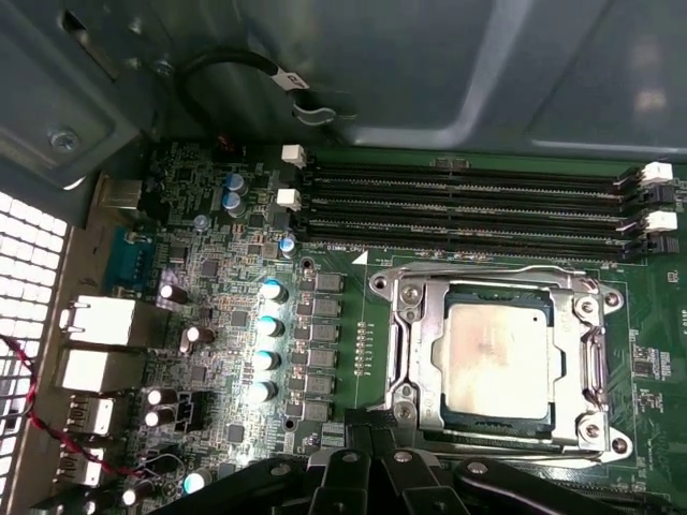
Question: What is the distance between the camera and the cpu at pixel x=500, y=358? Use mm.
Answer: 162 millimeters.

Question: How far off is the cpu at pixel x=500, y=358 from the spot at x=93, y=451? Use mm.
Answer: 158 millimeters.

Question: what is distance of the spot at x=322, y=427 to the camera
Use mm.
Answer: 168 millimeters.

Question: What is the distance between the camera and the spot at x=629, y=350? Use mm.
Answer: 167 millimeters.

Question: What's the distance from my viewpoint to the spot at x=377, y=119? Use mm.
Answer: 182 millimeters.

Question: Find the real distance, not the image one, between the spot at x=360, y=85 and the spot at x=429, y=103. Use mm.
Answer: 29 millimeters.

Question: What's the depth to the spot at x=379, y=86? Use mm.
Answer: 160 millimeters.

